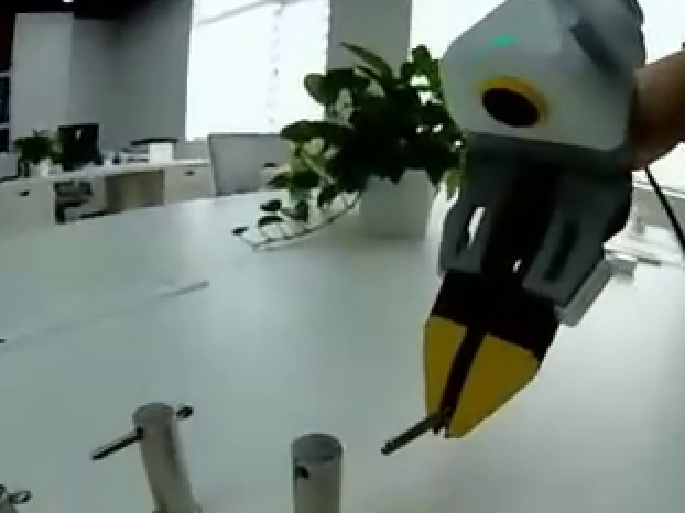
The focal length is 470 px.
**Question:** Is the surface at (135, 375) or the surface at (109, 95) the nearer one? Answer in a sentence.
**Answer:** Checking the surface at (135, 375) against the surface at (109, 95), the one with less depth is the surface at (135, 375).

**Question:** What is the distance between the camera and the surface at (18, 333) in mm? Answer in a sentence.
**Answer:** The surface at (18, 333) has a depth from the camera of 379 mm.

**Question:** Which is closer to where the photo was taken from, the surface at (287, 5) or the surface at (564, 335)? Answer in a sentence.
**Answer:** Of the surface at (287, 5) and the surface at (564, 335), the camera is closer to the surface at (564, 335).

